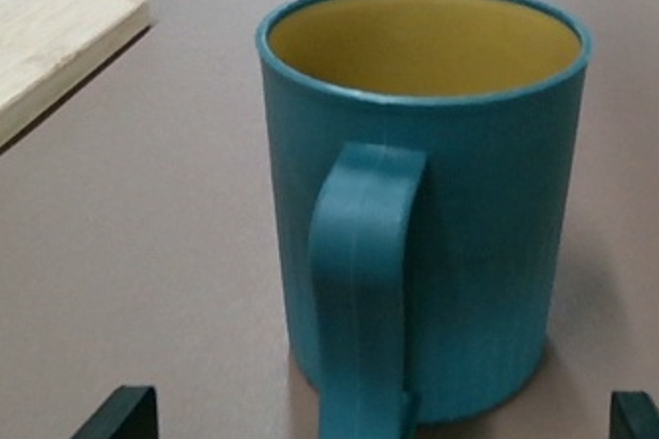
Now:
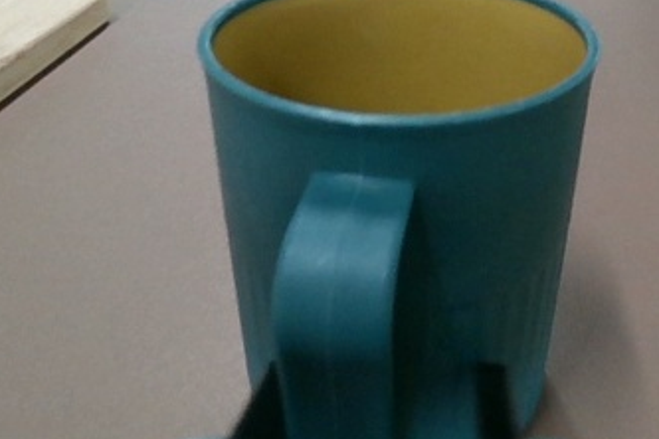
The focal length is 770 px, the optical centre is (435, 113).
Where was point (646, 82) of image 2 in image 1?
[646, 78]
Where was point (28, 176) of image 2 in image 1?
[98, 160]
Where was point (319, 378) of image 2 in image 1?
moved
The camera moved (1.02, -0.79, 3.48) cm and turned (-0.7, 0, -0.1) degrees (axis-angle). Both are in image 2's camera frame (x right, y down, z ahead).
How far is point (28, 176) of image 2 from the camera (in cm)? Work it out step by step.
Match in image 1: (98, 160)
Lens distortion: small
Corrected for the turn = (98, 160) rotated by (0.7, 0, 0.1) degrees = (98, 150)
Disparity in x = 98 - 28 = 70 px
Pixels from centre = 98 - 435 = -337 px
Depth = (focal length × move right - pixels from centre × move ahead) / disparity = (770 × 1.02 - (-337) × 3.48) / 70 = (785.4 - (-1172.76)) / 70 = 1958.16 / 70 = 28.0 cm
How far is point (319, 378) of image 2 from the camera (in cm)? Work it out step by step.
Match in image 1: it moved, so can't triangulate
Depth ≈ 10.7 cm
